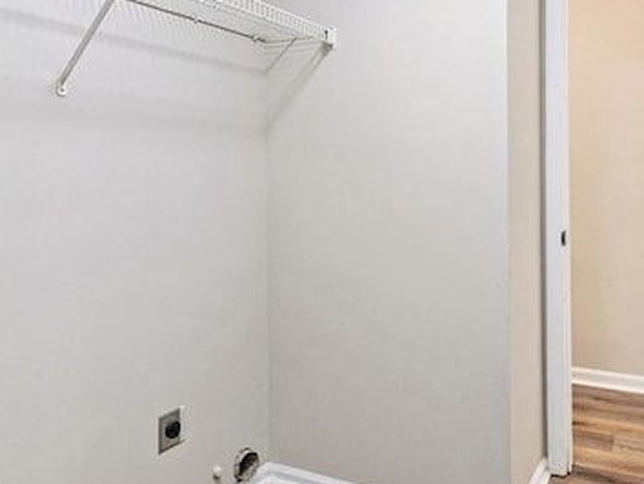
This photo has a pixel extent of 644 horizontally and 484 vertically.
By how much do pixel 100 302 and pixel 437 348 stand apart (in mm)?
1053

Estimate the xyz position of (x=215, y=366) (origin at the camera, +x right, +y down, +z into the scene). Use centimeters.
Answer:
(-35, 41, 225)

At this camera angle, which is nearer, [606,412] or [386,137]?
[386,137]

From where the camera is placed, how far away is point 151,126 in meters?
1.92

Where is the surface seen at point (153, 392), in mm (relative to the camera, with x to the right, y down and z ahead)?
(-496, 438, 1999)

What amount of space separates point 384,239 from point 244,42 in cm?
85

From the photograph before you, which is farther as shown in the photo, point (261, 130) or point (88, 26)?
point (261, 130)

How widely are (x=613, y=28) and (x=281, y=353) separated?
2442 mm

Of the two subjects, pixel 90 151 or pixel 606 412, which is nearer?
pixel 90 151

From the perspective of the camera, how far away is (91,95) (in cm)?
174

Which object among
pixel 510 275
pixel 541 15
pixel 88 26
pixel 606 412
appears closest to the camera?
pixel 88 26

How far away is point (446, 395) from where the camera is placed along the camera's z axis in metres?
2.16

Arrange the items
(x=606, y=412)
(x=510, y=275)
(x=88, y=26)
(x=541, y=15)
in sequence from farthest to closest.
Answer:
(x=606, y=412)
(x=541, y=15)
(x=510, y=275)
(x=88, y=26)

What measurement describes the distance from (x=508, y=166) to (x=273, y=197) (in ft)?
2.87

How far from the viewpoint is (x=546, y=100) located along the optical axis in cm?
244

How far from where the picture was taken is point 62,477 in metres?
1.74

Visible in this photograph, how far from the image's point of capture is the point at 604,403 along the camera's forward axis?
10.8 feet

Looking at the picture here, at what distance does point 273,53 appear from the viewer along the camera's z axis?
93.8 inches

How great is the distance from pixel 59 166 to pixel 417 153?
109 centimetres

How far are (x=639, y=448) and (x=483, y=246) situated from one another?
4.45 feet

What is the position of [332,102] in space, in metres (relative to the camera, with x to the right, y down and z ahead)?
(0.04, -0.50, 2.29)

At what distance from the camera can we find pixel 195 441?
218 centimetres

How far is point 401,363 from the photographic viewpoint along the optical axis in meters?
2.24
